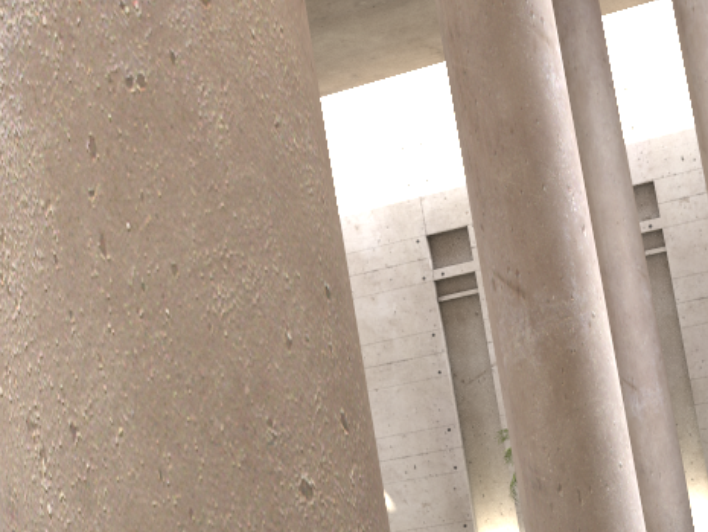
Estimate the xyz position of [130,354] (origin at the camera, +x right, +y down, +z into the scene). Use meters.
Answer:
(-0.40, 0.16, 2.44)

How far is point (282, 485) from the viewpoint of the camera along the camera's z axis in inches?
96.5

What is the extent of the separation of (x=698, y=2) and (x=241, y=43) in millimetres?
17817

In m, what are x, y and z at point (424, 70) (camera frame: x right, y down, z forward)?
(1.58, -4.32, 30.61)

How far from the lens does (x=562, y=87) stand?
9267 mm

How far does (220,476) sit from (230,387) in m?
0.16

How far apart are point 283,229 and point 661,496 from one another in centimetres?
1839

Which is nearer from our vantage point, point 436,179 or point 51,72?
point 51,72

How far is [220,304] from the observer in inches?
97.8

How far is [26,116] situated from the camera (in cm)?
255

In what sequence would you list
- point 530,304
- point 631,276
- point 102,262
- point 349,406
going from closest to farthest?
point 102,262 → point 349,406 → point 530,304 → point 631,276

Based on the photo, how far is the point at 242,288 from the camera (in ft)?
8.24

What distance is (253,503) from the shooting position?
2419 mm

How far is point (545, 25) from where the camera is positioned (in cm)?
929

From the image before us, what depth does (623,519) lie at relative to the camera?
339 inches

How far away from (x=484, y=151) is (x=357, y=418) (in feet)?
21.7

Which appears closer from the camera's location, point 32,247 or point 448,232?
point 32,247

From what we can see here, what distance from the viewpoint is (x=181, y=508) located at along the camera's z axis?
7.83 ft

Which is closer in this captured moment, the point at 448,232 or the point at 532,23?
the point at 532,23

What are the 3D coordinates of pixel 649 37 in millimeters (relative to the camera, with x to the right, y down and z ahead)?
(6159, -4739, 28377)

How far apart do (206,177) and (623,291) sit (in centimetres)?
1859

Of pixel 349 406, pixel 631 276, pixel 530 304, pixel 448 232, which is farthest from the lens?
pixel 448 232

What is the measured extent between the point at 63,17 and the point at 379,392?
27647mm
